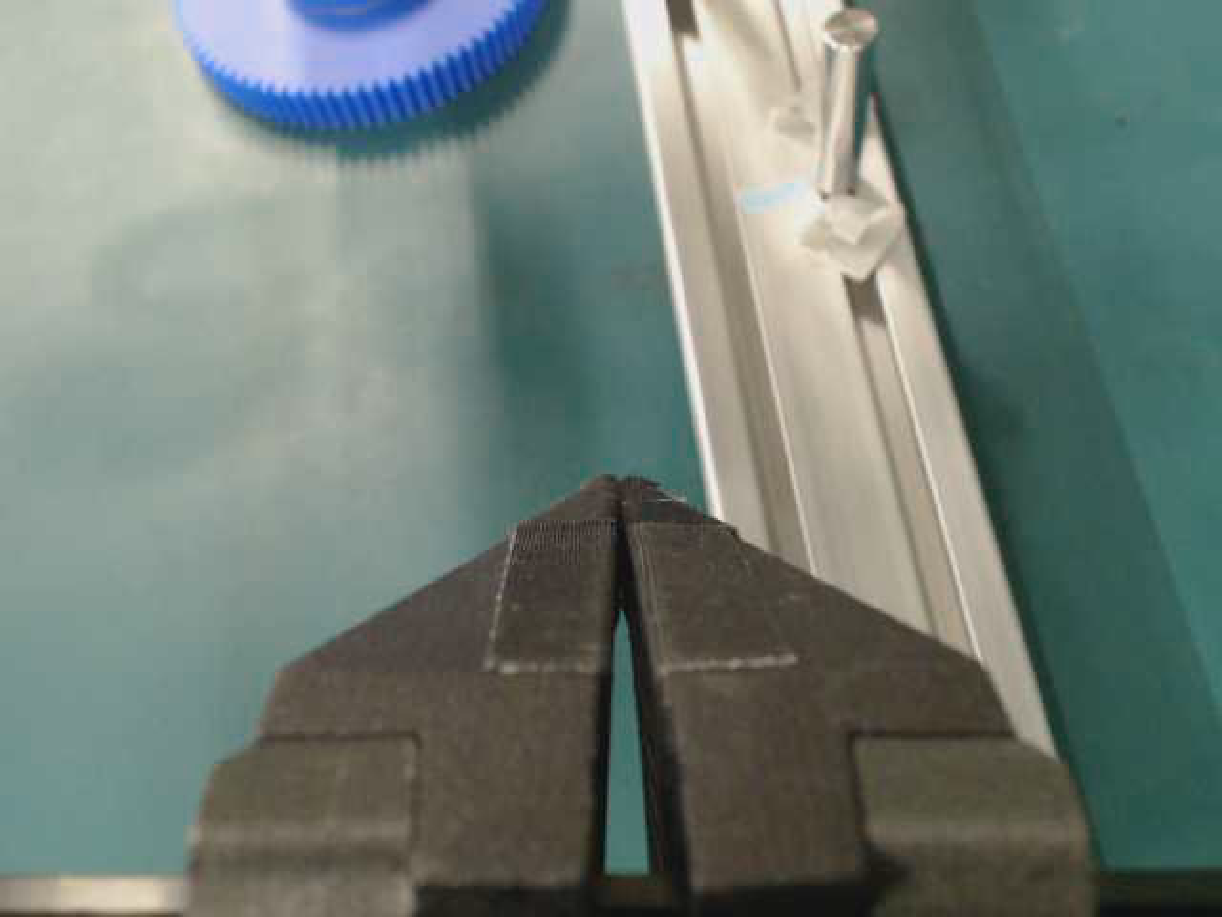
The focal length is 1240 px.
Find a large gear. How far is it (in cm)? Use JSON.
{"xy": [354, 67], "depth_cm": 36.0}
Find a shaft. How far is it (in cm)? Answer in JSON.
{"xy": [841, 96], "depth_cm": 27.5}
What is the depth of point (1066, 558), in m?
0.29
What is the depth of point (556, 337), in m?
0.33
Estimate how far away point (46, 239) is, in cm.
36.2
